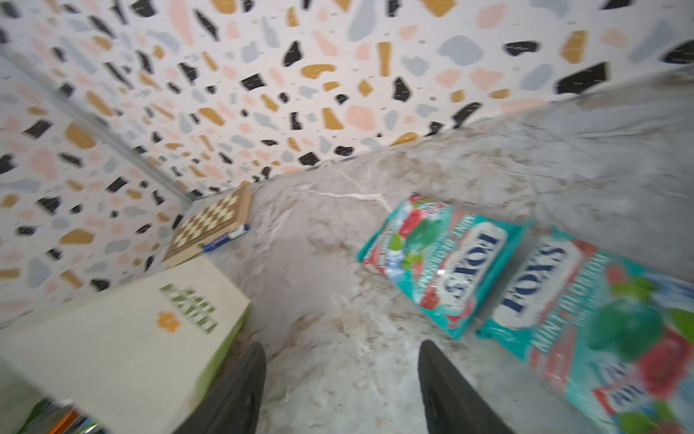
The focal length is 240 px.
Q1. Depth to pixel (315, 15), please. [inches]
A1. 14.6 in or so.

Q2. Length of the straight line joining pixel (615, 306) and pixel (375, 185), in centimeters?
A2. Just about 31.3 cm.

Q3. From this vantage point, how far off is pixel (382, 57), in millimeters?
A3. 392 mm.

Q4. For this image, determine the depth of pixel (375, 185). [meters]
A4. It's 0.435 m away.

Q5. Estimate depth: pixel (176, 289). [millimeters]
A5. Roughly 292 mm from the viewpoint.

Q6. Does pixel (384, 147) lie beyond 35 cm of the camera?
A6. yes

